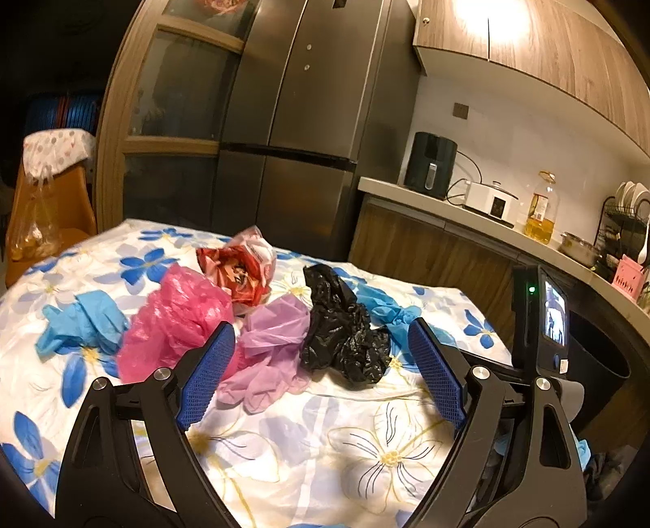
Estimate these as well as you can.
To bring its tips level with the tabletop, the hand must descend 85 millimetres.
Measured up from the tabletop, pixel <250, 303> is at 26 millimetres.
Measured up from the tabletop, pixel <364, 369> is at 18 millimetres.
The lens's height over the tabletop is 166 millimetres.
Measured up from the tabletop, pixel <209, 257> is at 57 millimetres.
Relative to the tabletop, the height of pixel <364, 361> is 21 millimetres.
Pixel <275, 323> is 40 millimetres above the tabletop.
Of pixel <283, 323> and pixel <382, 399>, pixel <382, 399> is lower.
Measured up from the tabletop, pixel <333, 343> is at 36 millimetres.
